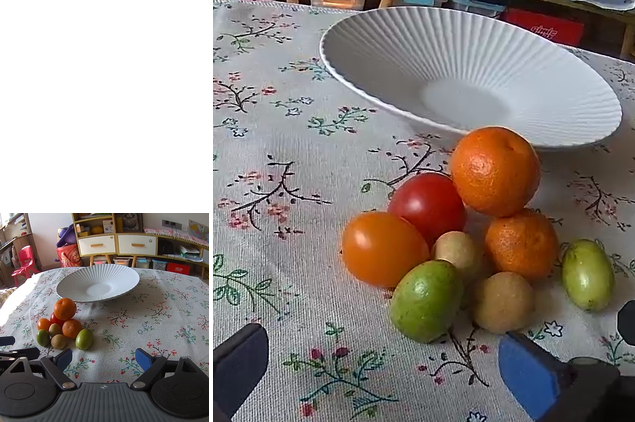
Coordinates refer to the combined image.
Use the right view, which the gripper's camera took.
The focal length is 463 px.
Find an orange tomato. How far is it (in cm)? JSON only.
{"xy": [383, 248], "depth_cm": 18.9}
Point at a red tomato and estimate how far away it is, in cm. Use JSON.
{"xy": [427, 208], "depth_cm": 20.6}
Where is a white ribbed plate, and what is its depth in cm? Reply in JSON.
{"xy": [470, 87], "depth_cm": 34.0}
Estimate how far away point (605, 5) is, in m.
1.146
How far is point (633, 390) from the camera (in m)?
0.084
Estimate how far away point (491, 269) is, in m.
0.205
